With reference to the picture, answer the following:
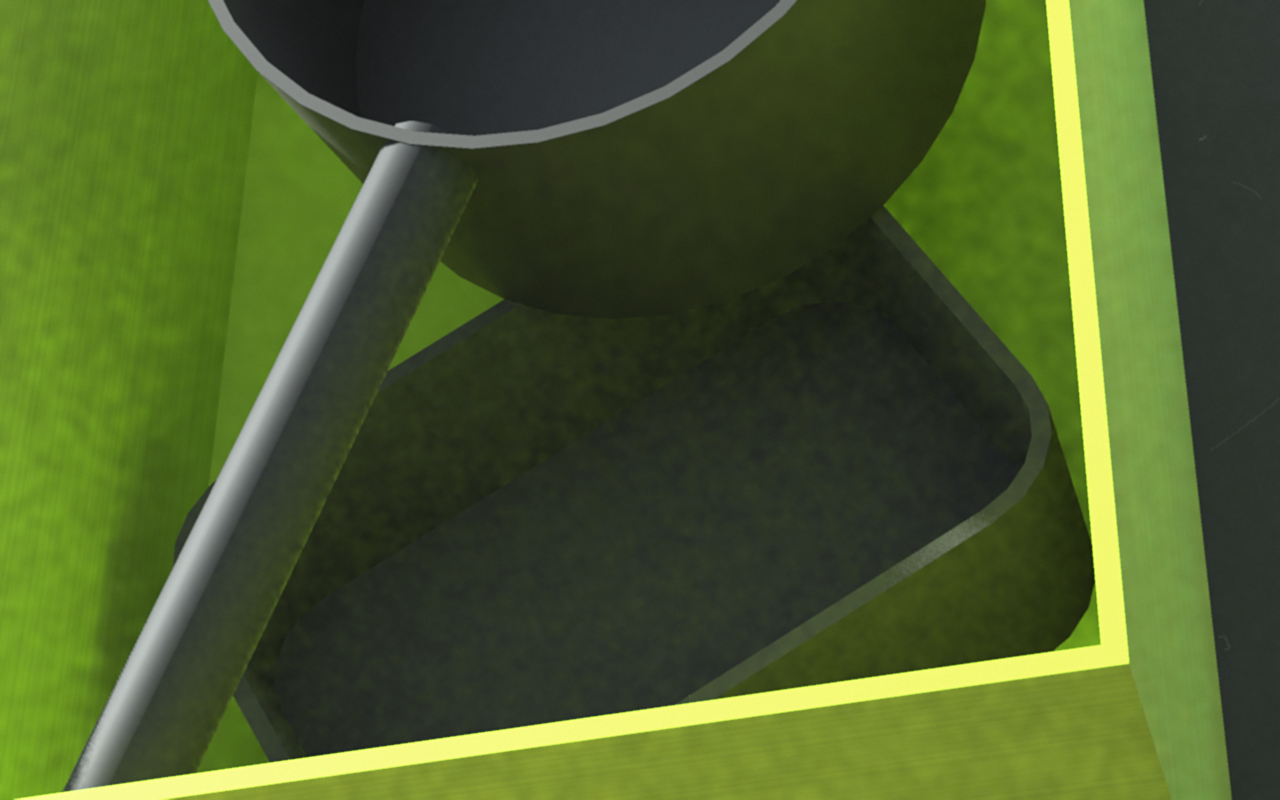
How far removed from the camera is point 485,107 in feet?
2.625

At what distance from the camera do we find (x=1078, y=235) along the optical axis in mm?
600

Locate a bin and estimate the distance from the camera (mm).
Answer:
(676, 513), 797 mm

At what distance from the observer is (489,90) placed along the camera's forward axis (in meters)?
0.802

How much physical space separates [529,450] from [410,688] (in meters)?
0.069

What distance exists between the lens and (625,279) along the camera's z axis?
0.748 metres

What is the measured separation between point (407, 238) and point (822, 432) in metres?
0.156

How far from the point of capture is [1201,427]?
0.775 m

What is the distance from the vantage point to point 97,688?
76.1 centimetres

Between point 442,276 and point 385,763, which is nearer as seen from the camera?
point 385,763

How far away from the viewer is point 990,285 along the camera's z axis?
2.677ft

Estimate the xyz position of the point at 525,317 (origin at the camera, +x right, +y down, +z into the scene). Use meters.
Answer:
(-0.028, -0.020, 0.783)

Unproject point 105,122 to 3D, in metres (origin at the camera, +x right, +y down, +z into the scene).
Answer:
(-0.136, -0.071, 0.822)

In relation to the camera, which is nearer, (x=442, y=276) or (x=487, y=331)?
(x=487, y=331)

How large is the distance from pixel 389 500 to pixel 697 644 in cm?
8.8

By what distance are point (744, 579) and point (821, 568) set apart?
0.063 feet

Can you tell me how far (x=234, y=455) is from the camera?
0.659 m

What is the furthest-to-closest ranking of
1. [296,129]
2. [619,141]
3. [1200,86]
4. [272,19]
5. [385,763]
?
[296,129] > [1200,86] > [272,19] > [619,141] > [385,763]
